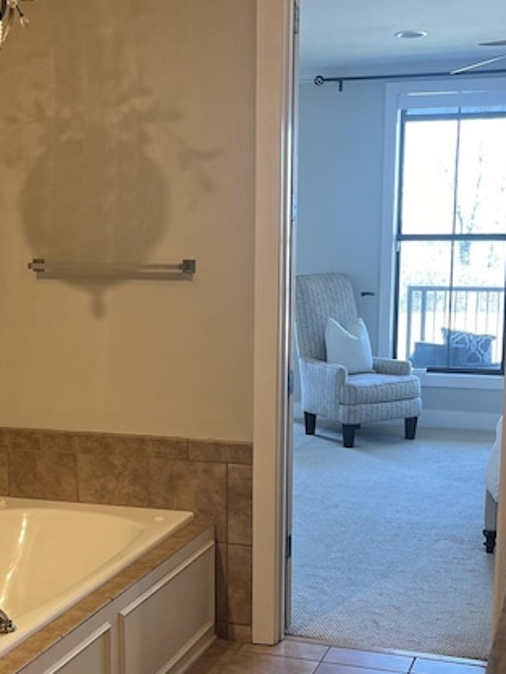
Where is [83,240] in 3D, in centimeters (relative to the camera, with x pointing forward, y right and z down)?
(364, -59, -34)

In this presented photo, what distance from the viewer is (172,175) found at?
352 centimetres

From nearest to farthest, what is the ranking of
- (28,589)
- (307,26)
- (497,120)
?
1. (28,589)
2. (307,26)
3. (497,120)

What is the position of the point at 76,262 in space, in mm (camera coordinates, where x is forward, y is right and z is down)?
(3637, -619, -258)

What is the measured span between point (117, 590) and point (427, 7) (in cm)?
401

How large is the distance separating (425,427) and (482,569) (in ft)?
10.9

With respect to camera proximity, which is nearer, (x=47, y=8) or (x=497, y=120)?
(x=47, y=8)

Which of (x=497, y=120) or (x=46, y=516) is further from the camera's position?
(x=497, y=120)

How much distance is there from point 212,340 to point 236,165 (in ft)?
1.90

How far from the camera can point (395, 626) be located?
3760 mm

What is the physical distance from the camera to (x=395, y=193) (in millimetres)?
7792

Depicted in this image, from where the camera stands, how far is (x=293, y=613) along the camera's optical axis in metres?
3.87

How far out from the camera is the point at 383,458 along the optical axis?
6.70 m

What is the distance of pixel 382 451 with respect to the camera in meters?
6.89

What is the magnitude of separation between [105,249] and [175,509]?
0.94m

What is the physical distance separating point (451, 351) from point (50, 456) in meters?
4.62

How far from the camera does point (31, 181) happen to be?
12.1 feet

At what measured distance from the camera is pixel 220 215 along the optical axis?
137 inches

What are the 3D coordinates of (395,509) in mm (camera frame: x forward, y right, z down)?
(5433, 745, 911)

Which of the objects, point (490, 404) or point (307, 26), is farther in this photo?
point (490, 404)

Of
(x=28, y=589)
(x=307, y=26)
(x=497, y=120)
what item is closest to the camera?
(x=28, y=589)

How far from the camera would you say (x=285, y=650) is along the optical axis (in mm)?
3523

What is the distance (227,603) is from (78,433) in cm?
81
